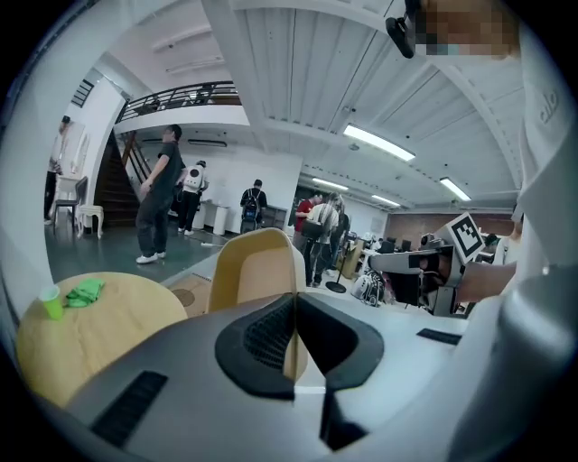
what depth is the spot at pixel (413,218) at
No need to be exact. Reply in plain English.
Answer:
The depth is 4.2 m.
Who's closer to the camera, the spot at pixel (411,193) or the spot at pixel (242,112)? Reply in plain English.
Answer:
The spot at pixel (242,112) is in front.
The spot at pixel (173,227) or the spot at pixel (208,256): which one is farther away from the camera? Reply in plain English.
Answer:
That's the spot at pixel (173,227).
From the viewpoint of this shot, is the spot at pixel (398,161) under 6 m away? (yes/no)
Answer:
Yes
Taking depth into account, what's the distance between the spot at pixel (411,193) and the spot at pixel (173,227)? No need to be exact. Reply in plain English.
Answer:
I get 7.0 m.
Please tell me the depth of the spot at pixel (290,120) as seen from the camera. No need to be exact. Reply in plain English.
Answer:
Its depth is about 2.2 m.
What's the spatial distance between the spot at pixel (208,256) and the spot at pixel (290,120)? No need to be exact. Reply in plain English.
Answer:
2.8 m
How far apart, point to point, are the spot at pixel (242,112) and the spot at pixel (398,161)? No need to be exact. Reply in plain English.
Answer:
3.5 m
